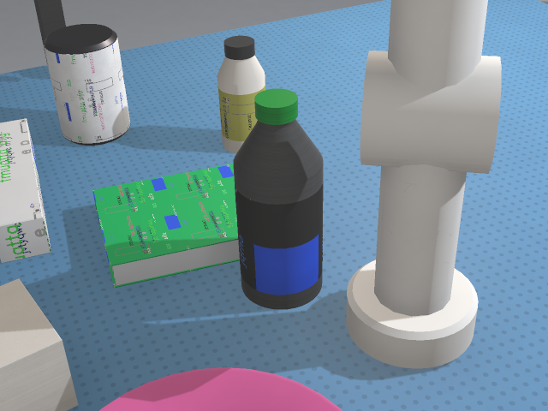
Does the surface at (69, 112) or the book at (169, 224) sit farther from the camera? the surface at (69, 112)
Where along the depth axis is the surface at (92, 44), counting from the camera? 76.5 cm
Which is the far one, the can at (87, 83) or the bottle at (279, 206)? the can
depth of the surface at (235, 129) 78.2 cm
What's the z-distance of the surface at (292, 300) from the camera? 59.4 cm
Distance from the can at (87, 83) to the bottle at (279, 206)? 32.7 cm
